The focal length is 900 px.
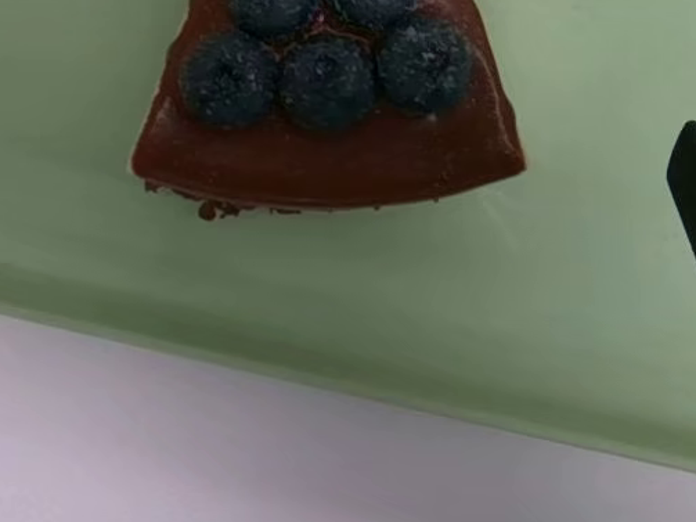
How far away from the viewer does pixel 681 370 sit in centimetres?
21.2

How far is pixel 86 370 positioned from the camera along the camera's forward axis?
8.16 inches

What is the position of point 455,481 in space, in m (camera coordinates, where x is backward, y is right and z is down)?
(-0.217, 0.024, 0.051)

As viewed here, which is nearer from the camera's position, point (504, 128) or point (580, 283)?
point (504, 128)

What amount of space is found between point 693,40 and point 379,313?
89 mm

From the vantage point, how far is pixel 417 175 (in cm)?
15.5

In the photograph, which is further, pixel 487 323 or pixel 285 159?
pixel 487 323

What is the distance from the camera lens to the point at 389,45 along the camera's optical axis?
0.475 ft

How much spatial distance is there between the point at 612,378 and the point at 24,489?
139 mm

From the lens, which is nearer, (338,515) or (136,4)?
(136,4)

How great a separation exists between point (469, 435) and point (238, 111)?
0.105 m

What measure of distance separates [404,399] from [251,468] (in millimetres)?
40

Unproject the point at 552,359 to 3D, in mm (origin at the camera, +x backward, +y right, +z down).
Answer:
(-210, 45, 22)

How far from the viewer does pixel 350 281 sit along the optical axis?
0.670ft

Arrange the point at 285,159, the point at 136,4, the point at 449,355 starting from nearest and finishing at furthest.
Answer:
1. the point at 285,159
2. the point at 136,4
3. the point at 449,355

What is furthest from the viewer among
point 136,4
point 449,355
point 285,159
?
point 449,355

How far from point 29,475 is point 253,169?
108mm

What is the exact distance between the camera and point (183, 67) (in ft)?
0.476

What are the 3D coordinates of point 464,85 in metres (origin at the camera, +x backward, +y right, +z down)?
(-0.148, 0.018, -0.029)

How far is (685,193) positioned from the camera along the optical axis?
11.8 centimetres

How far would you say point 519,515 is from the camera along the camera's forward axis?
21.9 centimetres

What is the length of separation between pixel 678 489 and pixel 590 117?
89mm

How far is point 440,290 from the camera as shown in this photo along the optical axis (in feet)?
0.674
